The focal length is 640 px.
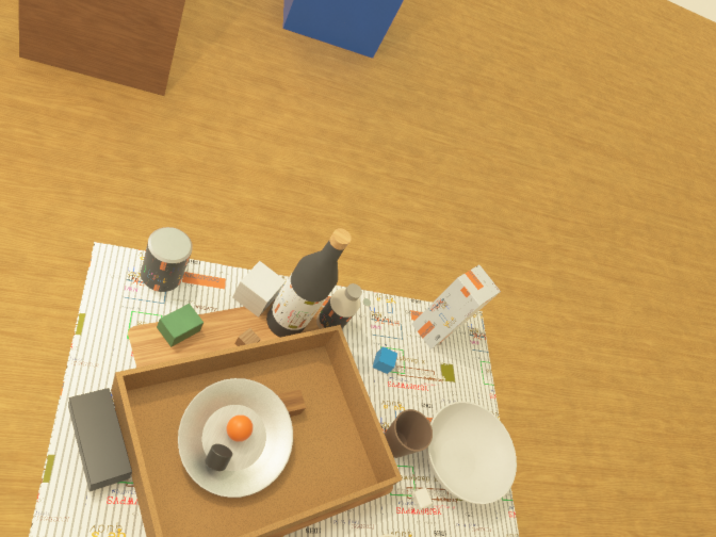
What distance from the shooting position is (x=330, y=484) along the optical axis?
1108mm

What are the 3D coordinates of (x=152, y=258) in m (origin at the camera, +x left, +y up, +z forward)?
(0.349, 0.017, 1.100)

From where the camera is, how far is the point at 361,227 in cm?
271.3

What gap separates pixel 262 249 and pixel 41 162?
0.82 metres

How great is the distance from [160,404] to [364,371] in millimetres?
392

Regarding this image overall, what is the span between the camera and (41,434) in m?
1.83

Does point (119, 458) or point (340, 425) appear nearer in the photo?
point (119, 458)

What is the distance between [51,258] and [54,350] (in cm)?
32.5

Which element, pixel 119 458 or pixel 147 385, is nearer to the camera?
pixel 119 458

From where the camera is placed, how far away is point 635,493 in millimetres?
2542

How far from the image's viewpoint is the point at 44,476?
0.95 metres

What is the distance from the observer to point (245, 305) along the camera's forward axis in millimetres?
1222

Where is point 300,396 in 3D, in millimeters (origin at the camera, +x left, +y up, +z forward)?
(101, -228, 1135)

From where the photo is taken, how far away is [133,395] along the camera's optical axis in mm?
1059

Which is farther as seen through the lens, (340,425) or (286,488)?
(340,425)

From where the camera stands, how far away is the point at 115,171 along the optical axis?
7.809ft

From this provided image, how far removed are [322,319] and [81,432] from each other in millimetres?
466
